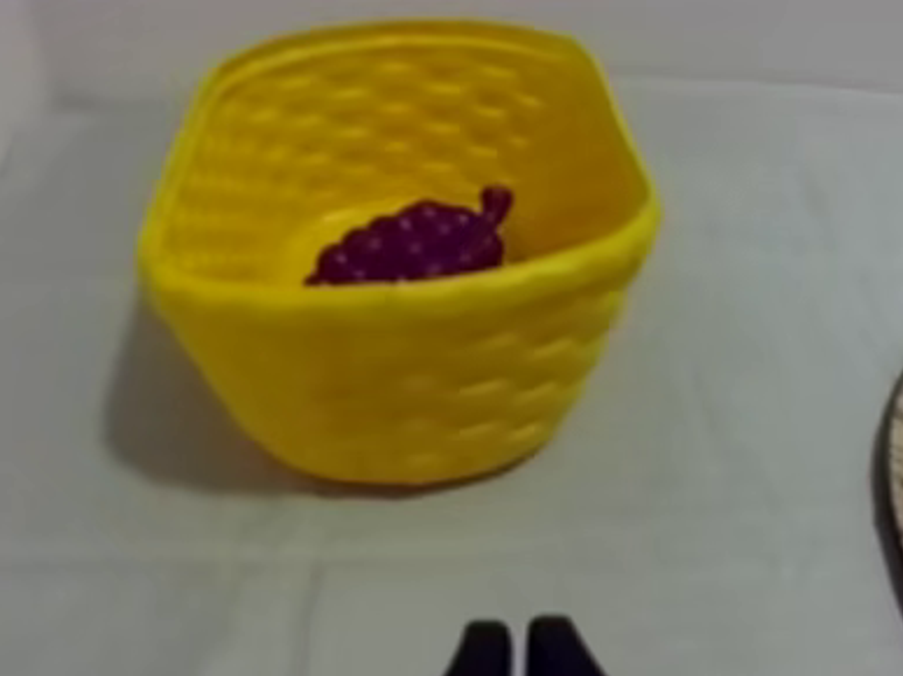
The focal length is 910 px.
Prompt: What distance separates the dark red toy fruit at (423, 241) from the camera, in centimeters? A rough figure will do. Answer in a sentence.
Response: The distance from the camera to the dark red toy fruit at (423, 241) is 40 cm.

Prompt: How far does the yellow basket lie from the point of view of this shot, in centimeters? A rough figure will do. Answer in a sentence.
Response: Along the camera's viewing axis, the yellow basket is 46 cm out.

